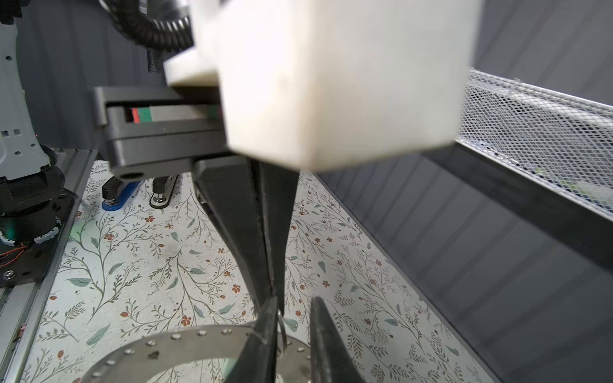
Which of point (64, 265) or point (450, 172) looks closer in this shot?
point (64, 265)

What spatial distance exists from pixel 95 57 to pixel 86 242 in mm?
429

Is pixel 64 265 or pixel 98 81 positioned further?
pixel 98 81

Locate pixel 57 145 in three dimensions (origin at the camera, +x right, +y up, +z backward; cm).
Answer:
(-65.1, 10.6, -58.7)

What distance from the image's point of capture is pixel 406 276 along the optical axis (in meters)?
0.59

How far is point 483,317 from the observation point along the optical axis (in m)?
0.47

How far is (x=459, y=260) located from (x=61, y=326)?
752mm

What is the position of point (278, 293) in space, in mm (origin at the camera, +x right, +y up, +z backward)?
(-8, -49, -104)

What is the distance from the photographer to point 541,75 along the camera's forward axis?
38.7cm

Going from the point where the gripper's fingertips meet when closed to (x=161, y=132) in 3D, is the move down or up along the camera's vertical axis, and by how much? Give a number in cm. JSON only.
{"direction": "up", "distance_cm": 6.9}

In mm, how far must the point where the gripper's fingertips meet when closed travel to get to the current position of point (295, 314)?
370

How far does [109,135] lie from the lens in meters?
0.07

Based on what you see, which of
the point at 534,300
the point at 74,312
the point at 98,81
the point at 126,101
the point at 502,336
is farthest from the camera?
the point at 98,81

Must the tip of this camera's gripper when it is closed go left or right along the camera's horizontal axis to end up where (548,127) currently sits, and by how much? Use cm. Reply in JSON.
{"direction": "right", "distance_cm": 38.6}

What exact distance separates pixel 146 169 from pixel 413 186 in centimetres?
64.7

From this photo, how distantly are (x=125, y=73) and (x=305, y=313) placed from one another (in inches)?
28.06

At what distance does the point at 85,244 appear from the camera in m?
0.41

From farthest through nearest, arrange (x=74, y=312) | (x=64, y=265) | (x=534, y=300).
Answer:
1. (x=534, y=300)
2. (x=64, y=265)
3. (x=74, y=312)

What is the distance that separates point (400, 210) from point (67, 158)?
0.93 m

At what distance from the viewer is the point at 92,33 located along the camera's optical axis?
0.51 meters

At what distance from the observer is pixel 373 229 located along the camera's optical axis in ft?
2.37

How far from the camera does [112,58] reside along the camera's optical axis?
1.788ft

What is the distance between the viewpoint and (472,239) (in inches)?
19.17

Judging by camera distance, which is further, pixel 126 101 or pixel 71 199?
pixel 71 199

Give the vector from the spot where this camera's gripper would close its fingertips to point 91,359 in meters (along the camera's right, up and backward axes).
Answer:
(-0.272, -0.168, -0.193)

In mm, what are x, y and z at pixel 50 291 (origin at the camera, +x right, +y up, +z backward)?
(-381, -154, -333)

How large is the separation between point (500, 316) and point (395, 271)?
0.699ft
